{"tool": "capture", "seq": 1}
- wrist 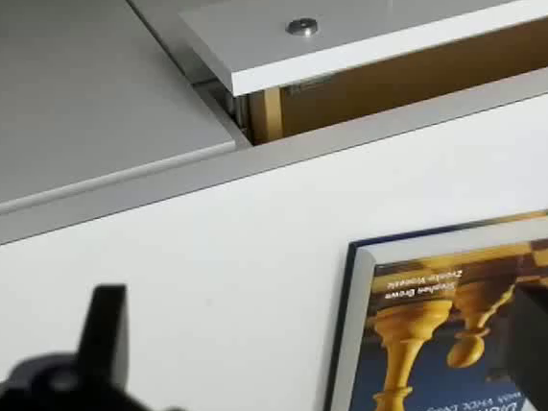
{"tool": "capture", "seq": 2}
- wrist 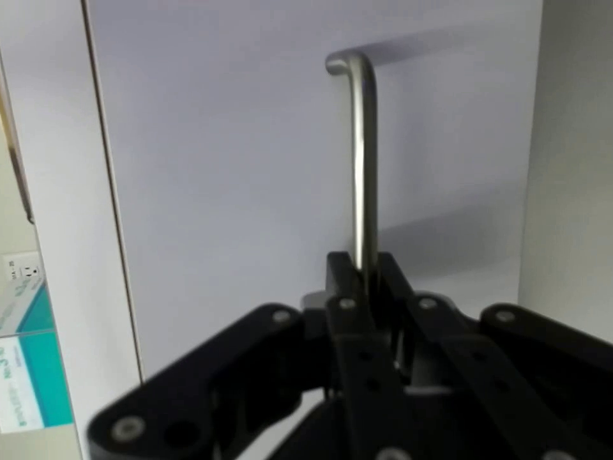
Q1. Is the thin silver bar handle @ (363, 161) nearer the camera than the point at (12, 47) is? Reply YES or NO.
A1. YES

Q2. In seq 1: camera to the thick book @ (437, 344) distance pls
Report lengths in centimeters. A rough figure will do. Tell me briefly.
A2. About 60 centimeters.

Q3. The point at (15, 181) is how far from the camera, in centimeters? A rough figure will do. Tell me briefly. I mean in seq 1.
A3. 51 centimeters from the camera.

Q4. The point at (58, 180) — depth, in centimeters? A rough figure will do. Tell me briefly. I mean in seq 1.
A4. 51 centimeters, roughly.

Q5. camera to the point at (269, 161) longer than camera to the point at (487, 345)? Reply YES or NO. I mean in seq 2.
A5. YES

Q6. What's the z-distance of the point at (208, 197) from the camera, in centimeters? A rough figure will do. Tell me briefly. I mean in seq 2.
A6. Maybe 18 centimeters.

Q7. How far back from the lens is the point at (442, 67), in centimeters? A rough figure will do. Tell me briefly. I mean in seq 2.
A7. Close to 18 centimeters.

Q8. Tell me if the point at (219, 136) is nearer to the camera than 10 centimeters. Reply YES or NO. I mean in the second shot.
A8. NO

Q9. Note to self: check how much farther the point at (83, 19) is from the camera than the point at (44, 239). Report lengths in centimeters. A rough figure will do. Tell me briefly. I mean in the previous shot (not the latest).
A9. 36 centimeters behind.

